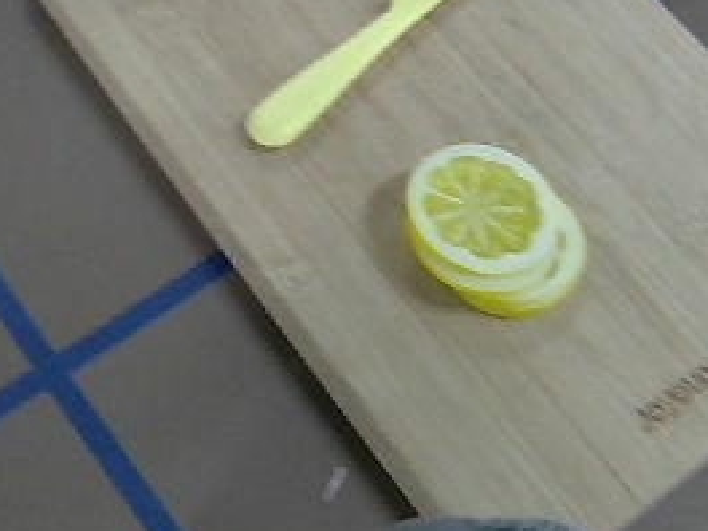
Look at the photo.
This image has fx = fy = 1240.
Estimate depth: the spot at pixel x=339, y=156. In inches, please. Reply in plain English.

The spot at pixel x=339, y=156 is at a depth of 19.7in.

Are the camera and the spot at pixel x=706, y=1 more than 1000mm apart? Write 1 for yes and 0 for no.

0

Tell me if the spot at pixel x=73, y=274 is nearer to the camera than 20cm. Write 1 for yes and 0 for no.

0

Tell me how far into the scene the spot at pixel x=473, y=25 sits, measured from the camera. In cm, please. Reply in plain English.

The spot at pixel x=473, y=25 appears at a camera distance of 54.7cm.

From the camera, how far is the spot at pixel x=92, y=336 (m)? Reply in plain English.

From the lens, the spot at pixel x=92, y=336 is about 0.463m away.

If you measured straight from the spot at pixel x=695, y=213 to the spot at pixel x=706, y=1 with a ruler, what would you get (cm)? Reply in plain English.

The real-world distance between the spot at pixel x=695, y=213 and the spot at pixel x=706, y=1 is approximately 13.1cm.

